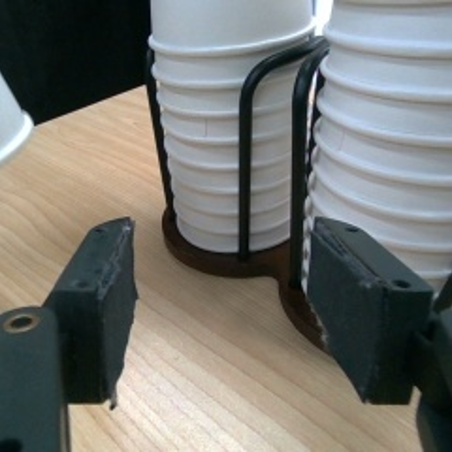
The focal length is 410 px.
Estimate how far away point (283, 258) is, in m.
0.248
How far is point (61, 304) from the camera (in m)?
0.071
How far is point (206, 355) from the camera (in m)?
0.212
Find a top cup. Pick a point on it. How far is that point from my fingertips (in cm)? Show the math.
Where the fingertips would meet: at (219, 249), depth ~ 11.2 cm
Top cup: at (198, 25), depth ~ 18.3 cm
Ahead = object depth - fingertip depth = 18.3 - 11.2 = 7.1 cm
Right of the fingertips ~ -0.4 cm
Down from the fingertips ~ -9.6 cm
Distance = sqrt(ahead**2 + right**2 + down**2) = sqrt(7.1**2 + (-0.4)**2 + (-9.6)**2) = 11.9 cm
